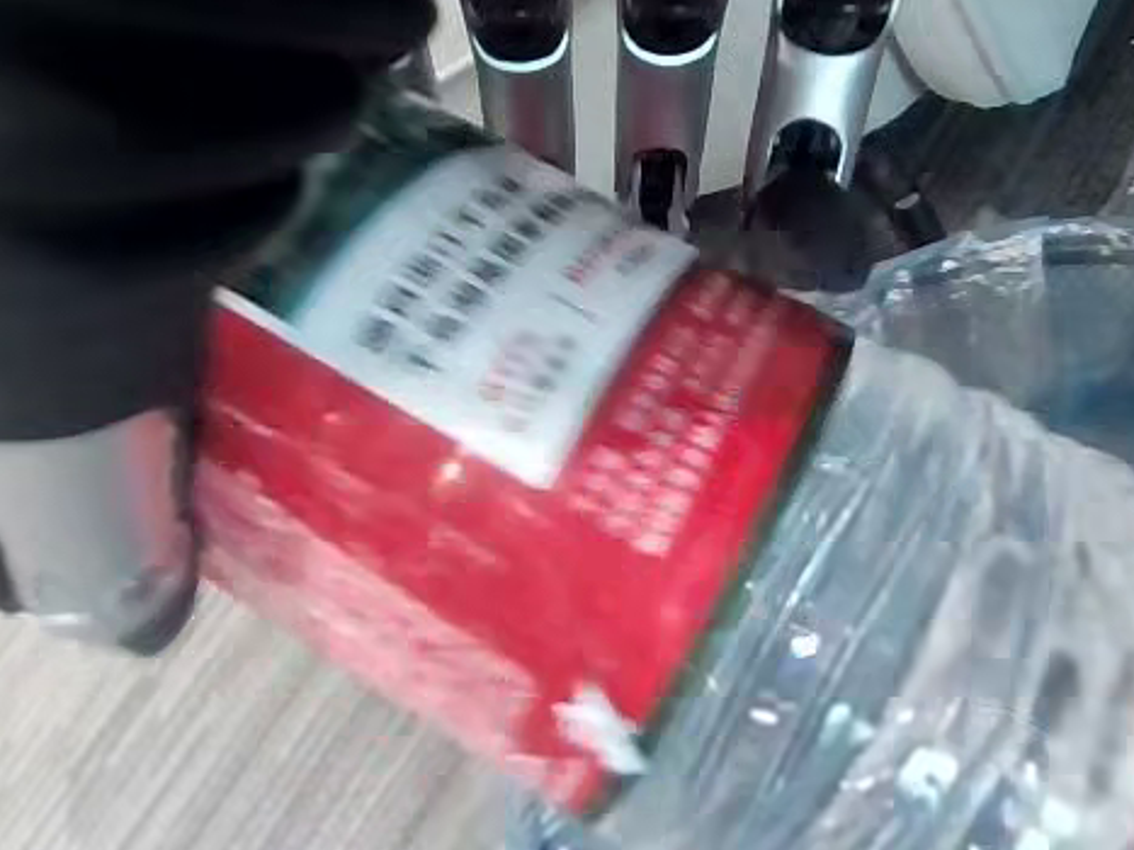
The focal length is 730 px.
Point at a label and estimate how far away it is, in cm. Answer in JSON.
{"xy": [511, 530], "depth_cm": 6.0}
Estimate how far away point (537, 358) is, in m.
0.06
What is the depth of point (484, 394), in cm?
6.1
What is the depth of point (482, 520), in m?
0.06
